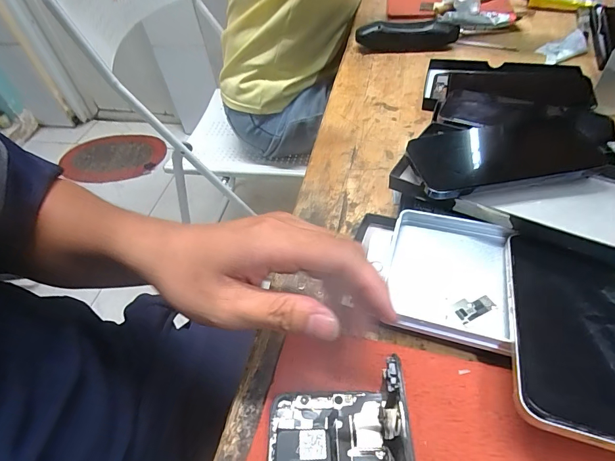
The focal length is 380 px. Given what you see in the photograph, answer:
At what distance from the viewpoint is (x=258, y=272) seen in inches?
8.29

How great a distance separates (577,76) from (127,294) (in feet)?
2.483

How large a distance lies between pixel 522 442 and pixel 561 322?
17.0 centimetres

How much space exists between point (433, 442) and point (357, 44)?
53.2cm

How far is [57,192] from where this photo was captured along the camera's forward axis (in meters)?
0.336

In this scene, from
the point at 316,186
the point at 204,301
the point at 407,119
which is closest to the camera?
the point at 204,301

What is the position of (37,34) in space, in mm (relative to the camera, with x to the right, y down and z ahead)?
(-1033, -749, 1442)

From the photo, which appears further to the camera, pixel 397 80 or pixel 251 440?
pixel 397 80

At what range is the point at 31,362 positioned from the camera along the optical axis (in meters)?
0.293

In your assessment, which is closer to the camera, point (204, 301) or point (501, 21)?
point (204, 301)

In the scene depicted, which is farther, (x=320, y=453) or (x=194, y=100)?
(x=194, y=100)

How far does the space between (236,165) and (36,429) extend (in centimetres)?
67.5

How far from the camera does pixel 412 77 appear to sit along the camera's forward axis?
0.510 metres

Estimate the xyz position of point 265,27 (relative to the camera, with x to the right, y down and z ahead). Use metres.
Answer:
(-0.075, -0.356, 0.664)

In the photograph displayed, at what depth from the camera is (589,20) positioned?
20.35 inches

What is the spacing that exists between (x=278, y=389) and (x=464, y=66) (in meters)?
0.446

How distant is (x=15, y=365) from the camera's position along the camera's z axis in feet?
0.900

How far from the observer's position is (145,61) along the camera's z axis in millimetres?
1438

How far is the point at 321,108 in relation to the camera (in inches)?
29.85

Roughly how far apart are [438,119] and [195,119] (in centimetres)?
139.1

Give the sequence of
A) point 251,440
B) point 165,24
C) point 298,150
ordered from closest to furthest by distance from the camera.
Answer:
point 251,440, point 298,150, point 165,24

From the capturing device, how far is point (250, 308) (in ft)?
0.685

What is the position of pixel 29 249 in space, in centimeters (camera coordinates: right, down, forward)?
(-23.6, 1.6, 32.1)
